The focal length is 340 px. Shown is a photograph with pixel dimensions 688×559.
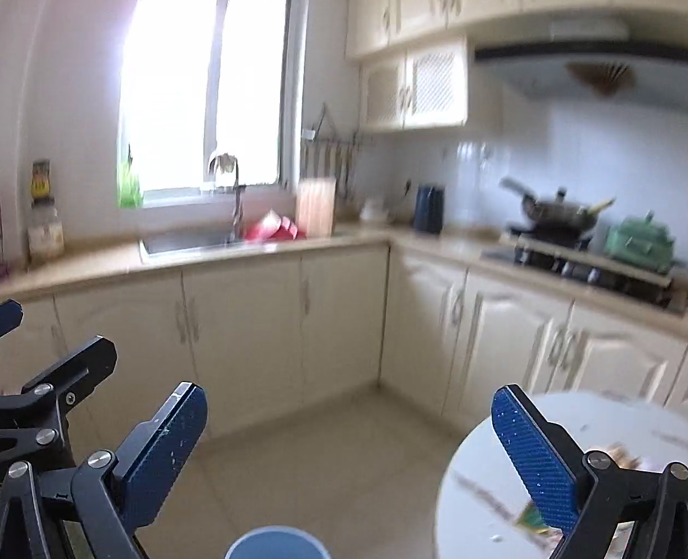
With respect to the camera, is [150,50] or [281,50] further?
[281,50]

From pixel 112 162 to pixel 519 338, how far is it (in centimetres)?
164.4

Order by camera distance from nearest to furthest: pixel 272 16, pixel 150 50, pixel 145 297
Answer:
pixel 145 297, pixel 150 50, pixel 272 16

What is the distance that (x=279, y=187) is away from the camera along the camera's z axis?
165.2 cm

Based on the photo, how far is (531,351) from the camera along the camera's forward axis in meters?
0.921

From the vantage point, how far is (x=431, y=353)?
126.3cm

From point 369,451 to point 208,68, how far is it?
1.845 metres

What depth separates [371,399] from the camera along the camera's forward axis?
4.879ft

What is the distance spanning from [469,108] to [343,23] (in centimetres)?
97.1

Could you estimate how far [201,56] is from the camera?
130.6cm

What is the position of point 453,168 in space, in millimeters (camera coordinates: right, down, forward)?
(575, -584, 1667)

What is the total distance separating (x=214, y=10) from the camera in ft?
4.101

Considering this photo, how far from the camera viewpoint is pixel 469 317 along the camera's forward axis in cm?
110.1

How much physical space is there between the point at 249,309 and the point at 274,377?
0.291m

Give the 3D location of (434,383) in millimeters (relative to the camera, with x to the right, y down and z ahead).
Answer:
(355, 409, 1269)

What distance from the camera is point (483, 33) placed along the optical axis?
1.069 m

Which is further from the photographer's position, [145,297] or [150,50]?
[150,50]

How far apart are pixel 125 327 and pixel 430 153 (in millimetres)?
1679

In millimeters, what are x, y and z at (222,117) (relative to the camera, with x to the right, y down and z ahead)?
(-591, -795, 1458)

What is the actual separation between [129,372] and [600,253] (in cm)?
150.3

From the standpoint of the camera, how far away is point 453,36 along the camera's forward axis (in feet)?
3.816

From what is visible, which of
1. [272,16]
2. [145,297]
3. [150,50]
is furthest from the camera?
[272,16]

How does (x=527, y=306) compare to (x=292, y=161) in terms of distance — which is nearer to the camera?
(x=527, y=306)
